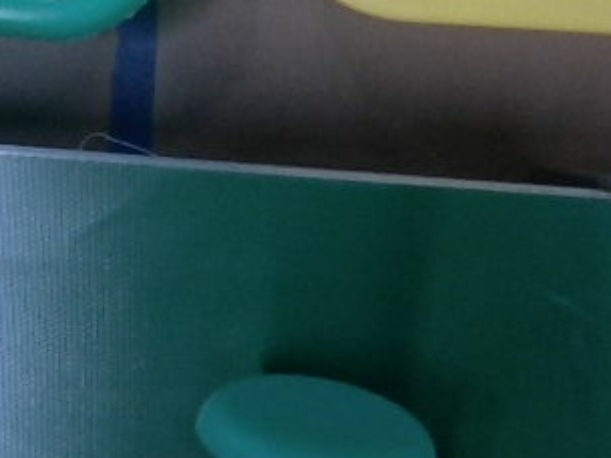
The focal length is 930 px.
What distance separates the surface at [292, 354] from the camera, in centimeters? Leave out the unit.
16.3

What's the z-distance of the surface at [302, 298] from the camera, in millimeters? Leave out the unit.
162

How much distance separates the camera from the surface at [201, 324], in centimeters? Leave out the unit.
16.3

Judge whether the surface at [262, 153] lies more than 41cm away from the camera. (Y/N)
N.

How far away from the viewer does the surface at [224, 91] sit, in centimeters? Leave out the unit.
22.9

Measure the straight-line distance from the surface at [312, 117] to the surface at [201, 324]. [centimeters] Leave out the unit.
8.1

